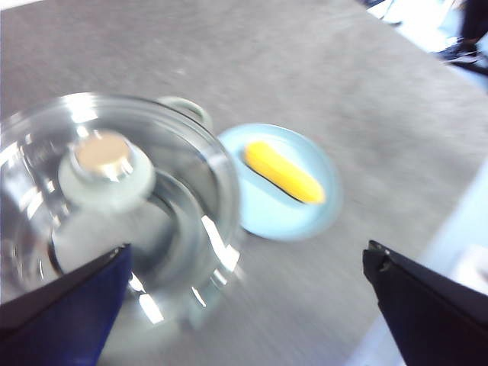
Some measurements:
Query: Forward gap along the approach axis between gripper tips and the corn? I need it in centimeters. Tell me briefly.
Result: About 37 cm, forward only.
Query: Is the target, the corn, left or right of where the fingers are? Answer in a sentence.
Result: Pretty sure it's right.
